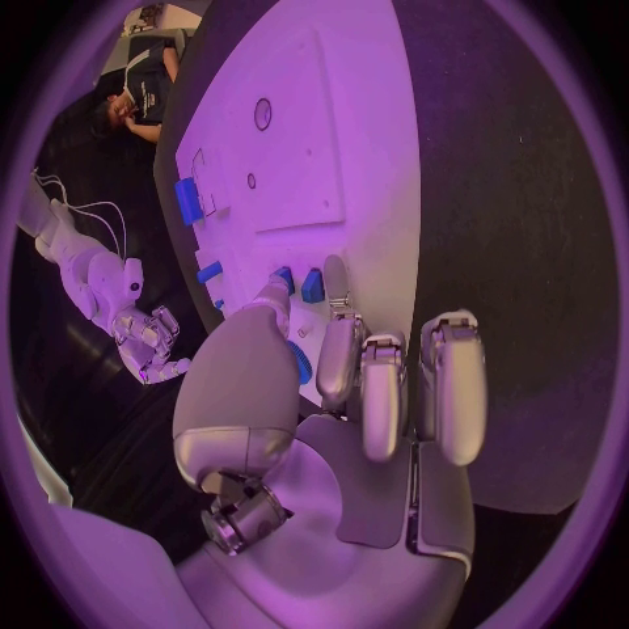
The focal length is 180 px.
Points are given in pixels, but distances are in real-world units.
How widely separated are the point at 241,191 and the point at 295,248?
0.081 m

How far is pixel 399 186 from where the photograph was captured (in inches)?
3.19

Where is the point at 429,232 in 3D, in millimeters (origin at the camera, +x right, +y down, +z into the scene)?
(61, -36, 82)

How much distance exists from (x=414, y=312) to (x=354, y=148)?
9.0cm

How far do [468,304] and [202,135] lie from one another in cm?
31.0

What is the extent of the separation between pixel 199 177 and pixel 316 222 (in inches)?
7.31

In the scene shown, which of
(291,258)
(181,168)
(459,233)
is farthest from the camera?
(181,168)

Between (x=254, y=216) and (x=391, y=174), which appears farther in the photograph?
(x=254, y=216)

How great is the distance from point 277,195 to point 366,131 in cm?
8.2

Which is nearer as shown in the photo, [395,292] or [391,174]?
[391,174]

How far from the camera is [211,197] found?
17.1 centimetres

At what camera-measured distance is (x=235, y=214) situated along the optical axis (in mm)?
189

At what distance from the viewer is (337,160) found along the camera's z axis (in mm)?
93

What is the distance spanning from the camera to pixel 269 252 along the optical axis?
16.9cm

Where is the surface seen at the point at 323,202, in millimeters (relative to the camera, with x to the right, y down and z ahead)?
(4, -62, 113)

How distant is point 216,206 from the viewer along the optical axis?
0.176 m

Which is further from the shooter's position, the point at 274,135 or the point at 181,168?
the point at 181,168

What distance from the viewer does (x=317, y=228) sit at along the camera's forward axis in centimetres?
12.8

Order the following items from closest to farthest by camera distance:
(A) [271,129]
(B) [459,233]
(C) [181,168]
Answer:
(B) [459,233] < (A) [271,129] < (C) [181,168]

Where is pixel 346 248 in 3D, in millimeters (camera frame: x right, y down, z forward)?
(21, -37, 120)

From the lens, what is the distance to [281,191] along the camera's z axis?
12.8cm

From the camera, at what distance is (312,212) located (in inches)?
4.80
